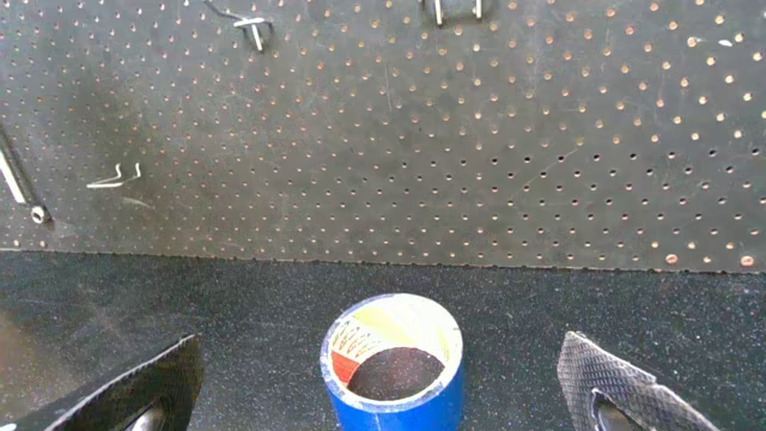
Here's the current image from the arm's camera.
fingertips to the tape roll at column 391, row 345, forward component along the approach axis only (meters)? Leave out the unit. 0.140
